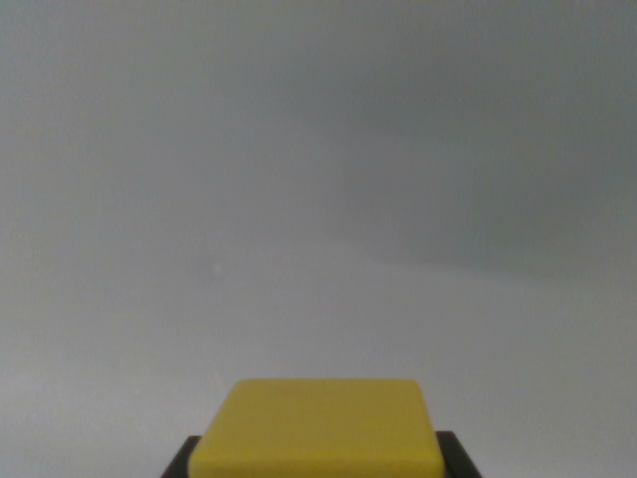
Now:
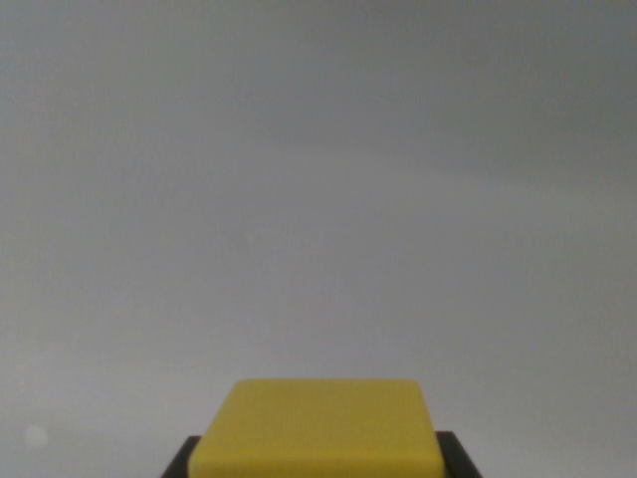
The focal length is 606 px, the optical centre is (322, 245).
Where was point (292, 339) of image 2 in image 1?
hidden
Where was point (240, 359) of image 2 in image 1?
[201, 424]
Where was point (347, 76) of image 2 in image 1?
[341, 53]
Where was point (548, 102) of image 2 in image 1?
[610, 88]
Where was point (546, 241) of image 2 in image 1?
[605, 274]
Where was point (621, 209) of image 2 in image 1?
out of view
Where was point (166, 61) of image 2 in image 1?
[102, 34]
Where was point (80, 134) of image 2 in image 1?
out of view
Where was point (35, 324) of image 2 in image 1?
out of view
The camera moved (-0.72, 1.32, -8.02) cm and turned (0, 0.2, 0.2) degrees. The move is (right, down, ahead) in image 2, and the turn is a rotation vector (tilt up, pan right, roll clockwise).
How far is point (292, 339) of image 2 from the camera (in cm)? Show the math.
Match in image 1: hidden, so can't triangulate
Estimated depth: about 34.6 cm
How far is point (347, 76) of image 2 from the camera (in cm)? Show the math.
Match in image 1: (341, 53)
Lens distortion: small
Corrected for the turn = (341, 53) rotated by (0, -0.2, -0.2) degrees = (338, 53)
Disparity in y = 53 - 76 = -23 px
Pixels from centre = 53 - 245 = -192 px
Depth = (focal length * move down - pixels from centre * move ahead) / disparity = (606 * 1.32 - (-192) * (-8.02)) / (-23) = (799.92 - 1539.84) / (-23) = -739.92 / (-23) = 32.2 cm
